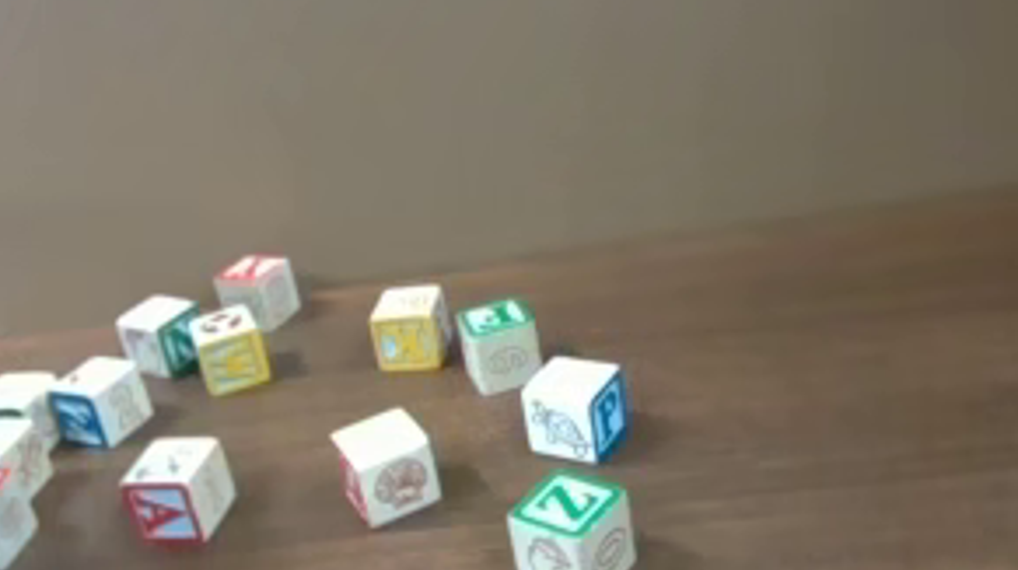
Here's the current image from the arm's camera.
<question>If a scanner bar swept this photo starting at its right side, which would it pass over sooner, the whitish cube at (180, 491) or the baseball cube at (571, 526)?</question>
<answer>the baseball cube</answer>
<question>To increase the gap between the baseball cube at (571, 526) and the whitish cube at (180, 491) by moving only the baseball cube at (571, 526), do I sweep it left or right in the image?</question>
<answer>right</answer>
